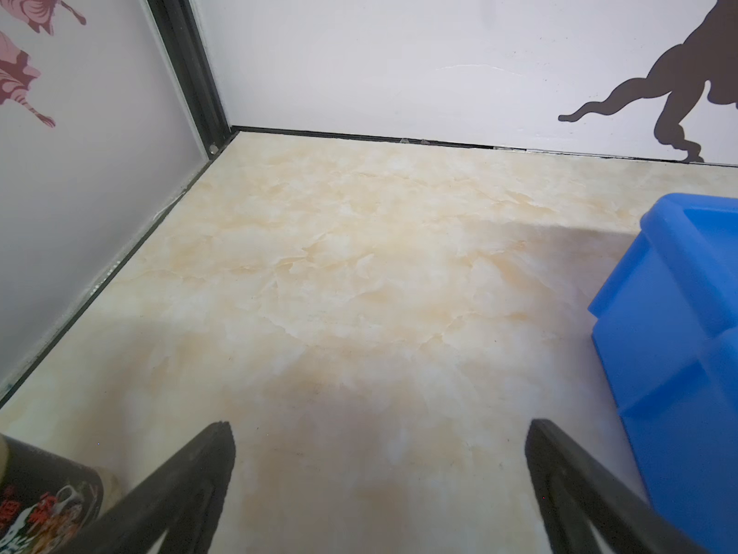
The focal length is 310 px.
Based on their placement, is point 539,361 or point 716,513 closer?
point 716,513

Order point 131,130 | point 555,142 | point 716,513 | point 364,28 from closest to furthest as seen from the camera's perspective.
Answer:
point 716,513 < point 131,130 < point 364,28 < point 555,142

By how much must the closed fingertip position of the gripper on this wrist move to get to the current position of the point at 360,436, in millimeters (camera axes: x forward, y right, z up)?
(81, -6, -35)

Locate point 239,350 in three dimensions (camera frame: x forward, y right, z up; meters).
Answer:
(0.210, -0.086, -0.045)

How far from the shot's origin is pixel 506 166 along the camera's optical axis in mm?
354

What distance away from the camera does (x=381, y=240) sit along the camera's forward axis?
0.276 m

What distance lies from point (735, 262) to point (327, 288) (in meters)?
0.242

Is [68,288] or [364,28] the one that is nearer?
[68,288]

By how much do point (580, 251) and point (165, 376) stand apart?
33.0cm

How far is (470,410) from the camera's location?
0.185m

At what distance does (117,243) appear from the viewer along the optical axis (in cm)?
30.9

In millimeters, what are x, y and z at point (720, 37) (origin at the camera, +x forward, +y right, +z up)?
(315, 378, 240)

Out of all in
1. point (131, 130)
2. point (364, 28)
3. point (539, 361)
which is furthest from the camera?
point (364, 28)

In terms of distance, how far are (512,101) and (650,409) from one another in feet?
1.145

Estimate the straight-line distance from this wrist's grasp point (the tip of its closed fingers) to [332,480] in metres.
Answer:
0.087

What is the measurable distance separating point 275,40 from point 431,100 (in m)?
0.200

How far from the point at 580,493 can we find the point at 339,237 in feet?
0.766

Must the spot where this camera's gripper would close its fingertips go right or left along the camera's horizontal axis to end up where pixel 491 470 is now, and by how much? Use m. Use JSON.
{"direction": "right", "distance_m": 0.063}

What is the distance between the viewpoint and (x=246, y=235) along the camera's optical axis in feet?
0.920

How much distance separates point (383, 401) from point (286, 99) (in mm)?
383

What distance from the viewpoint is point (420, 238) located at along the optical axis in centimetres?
27.7

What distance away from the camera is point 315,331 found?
219mm

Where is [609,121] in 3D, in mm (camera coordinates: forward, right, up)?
(376, 302, 182)

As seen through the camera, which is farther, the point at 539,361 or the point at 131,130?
the point at 131,130

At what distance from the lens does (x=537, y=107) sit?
377 millimetres

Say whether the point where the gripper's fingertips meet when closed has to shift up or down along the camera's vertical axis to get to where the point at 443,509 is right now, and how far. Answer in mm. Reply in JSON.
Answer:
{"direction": "down", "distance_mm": 59}

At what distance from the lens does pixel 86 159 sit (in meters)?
0.278
